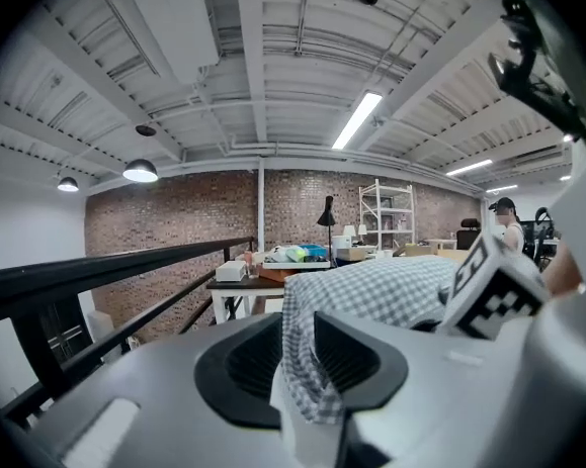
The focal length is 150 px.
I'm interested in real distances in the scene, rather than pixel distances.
Straight-line distance, the spot at (374, 250) to the spot at (362, 153): 1.89m.
Straight-line distance, the spot at (343, 247) to the spot at (245, 150): 2.45m.
Straight-line distance, the spot at (214, 268) to the spot at (186, 219): 1.18m.
In this image, the depth of the spot at (413, 220) is roughly 2.71m.
The spot at (343, 247) is at a depth of 1.46m.
From the viewpoint of this photo, the spot at (245, 150) is 2.59m away.
In this image, the depth of the spot at (374, 250) is roughly 2.46m.
